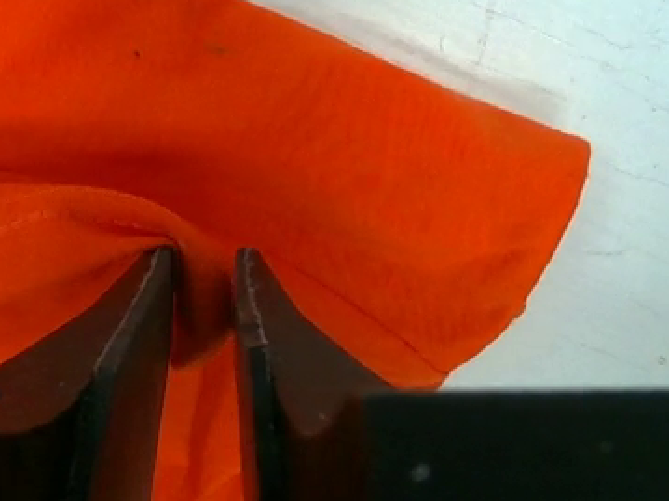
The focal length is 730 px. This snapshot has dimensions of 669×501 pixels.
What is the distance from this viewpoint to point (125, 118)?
0.554 feet

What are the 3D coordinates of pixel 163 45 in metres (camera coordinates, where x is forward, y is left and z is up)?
(0.167, 0.041, 0.049)

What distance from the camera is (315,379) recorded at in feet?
0.284

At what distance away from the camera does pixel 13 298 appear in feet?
0.546

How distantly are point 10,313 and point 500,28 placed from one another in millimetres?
139

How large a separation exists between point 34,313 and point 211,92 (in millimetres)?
68

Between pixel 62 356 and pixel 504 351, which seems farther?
pixel 504 351

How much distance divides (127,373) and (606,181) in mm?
152

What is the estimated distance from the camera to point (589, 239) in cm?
20.4

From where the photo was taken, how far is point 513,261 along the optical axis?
183 mm

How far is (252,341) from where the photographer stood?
0.099 metres

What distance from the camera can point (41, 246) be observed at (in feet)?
0.538

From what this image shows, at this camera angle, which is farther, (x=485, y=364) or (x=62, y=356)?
(x=485, y=364)

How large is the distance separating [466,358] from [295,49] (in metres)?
0.088

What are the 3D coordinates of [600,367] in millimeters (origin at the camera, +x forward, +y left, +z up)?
(214, -72, -32)

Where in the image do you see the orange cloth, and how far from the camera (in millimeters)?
(12, 81), 163 millimeters

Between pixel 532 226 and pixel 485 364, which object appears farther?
pixel 485 364

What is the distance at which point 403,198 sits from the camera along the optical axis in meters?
0.179
